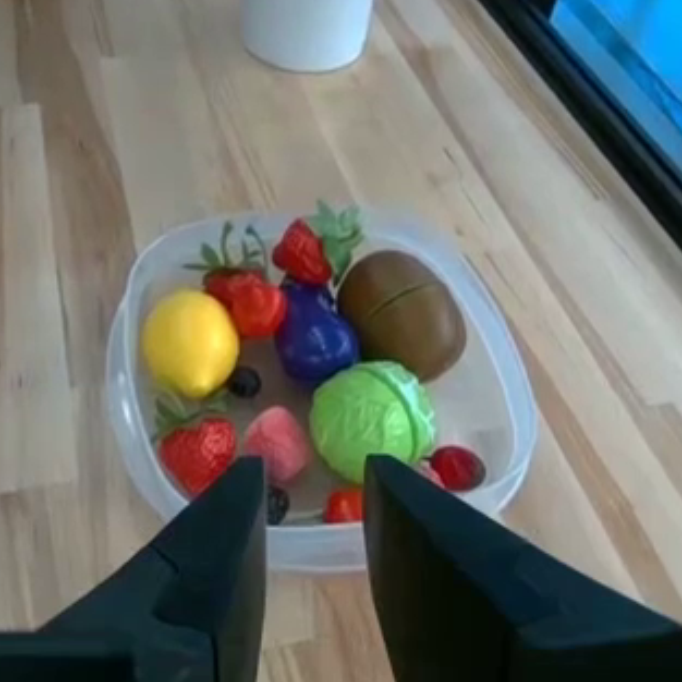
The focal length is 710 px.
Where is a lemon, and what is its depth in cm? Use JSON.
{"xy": [190, 343], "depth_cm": 30.5}
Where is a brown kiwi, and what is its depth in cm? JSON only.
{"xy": [404, 308], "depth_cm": 31.1}
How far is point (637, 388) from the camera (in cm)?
36.2
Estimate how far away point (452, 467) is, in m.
0.31
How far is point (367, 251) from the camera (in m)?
0.37
